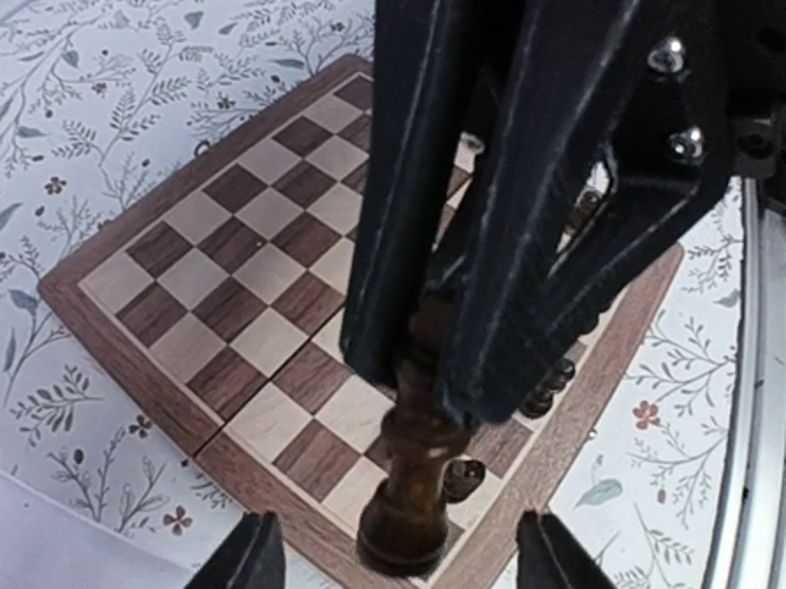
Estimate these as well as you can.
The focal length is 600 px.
**Compared with the jaws, is the chessboard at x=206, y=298 on the left or the right?
(a) left
(b) right**
a

**How far does the arm still need to advance before the fingertips are even with the chessboard?
(a) 0.100 m
(b) 0.406 m
(c) 0.817 m
(d) 0.201 m**
d

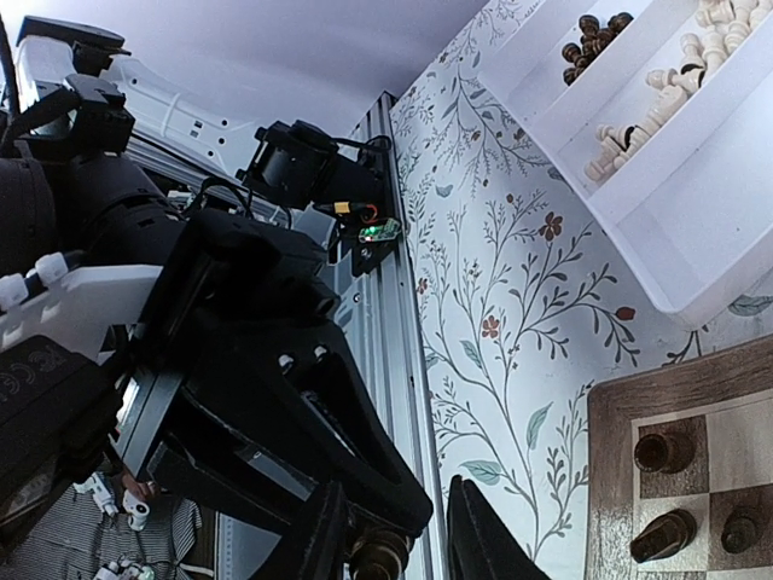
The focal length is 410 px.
**Compared with the jaws, is the chessboard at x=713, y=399 on the left or the right?
(a) right
(b) left**
a

**How far does the arm still need to advance before the fingertips are even with the chessboard?**
0.027 m

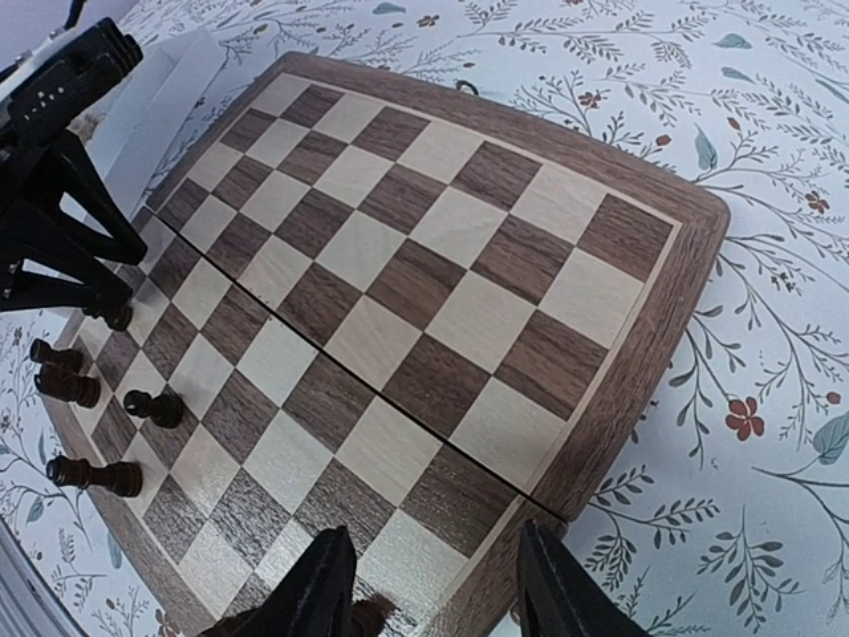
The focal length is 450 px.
**Compared with the jaws, is the dark turned wooden chessman at x=163, y=410 on the left or the right?
(a) right
(b) left**
b

**How far does the arm still need to advance before the fingertips are even with the dark turned wooden chessman at x=163, y=410?
(a) 0.147 m
(b) 0.077 m**
b

